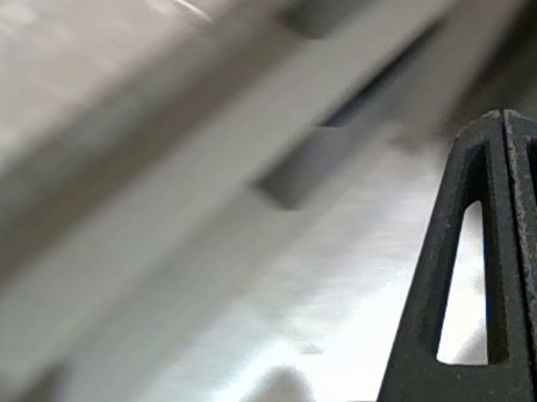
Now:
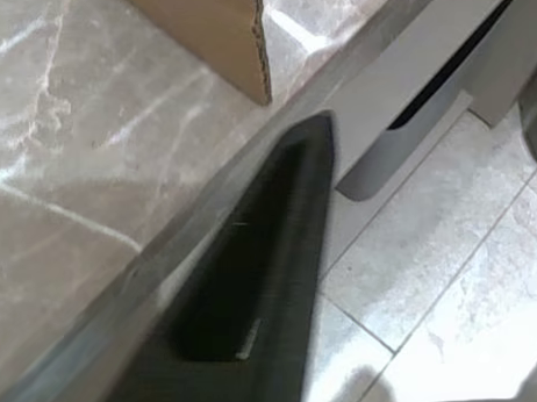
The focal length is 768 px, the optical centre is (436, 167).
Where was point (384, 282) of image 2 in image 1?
[308, 288]
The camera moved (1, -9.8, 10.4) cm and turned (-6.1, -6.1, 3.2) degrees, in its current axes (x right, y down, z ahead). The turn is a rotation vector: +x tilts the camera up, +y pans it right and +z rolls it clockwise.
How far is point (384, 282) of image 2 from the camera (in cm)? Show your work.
Same point in image 1: (308, 288)
Lens distortion: small
Corrected for the turn = (308, 288) rotated by (6.1, 6.1, -3.2) degrees = (396, 209)
Shift in y = 209 - 282 = -73 px
Pixels from centre = 209 - 167 = 42 px
Depth = (focal length · move down - pixels from centre · move ahead) / shift = (768 · (-9.8) - 42 · 10.4) / (-73) = (-7526.4 - 436.8) / (-73) = -7963.2 / (-73) = 109.1 cm
